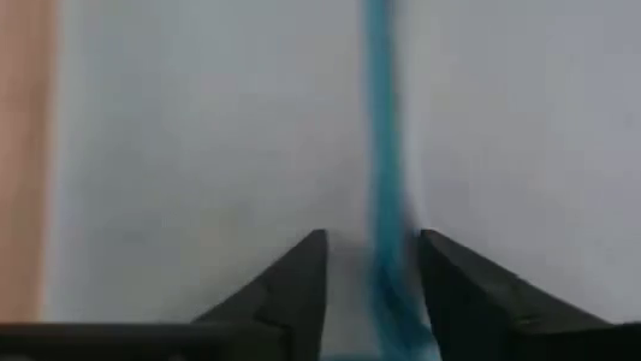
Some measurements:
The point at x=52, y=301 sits 11 cm from the camera.
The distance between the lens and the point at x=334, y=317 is 12 cm.
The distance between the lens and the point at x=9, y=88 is 12 cm.
